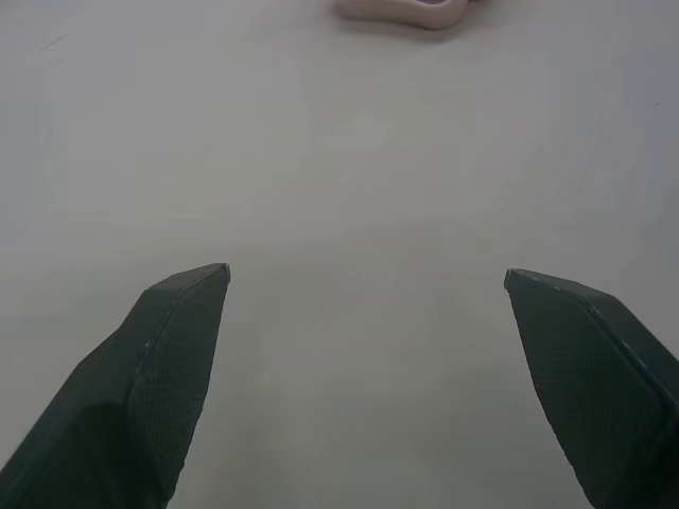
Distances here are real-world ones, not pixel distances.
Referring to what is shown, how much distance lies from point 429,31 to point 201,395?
0.704 feet

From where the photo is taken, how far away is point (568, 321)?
0.250 feet

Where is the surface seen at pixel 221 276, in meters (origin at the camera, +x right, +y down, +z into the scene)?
(-0.027, 0.005, 0.095)

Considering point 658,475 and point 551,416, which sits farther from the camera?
point 551,416

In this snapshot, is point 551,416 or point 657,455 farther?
point 551,416

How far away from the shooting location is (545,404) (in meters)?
0.082

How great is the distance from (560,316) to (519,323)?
18 millimetres

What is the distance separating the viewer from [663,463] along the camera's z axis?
2.28 inches

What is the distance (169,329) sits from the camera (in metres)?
0.067

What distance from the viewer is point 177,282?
3.06 inches

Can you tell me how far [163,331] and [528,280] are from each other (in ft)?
0.244

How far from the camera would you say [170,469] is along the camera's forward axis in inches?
2.61

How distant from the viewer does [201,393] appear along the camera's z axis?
0.081 meters

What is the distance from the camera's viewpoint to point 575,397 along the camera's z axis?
0.237 ft

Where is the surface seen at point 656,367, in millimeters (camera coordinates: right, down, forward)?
(45, 16, 59)

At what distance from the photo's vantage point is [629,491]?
60 mm

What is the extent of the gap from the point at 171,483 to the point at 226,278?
0.146ft

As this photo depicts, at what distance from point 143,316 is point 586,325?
0.241 feet

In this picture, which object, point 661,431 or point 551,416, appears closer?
point 661,431

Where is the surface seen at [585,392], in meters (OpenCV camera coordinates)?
(0.041, 0.023, 0.070)
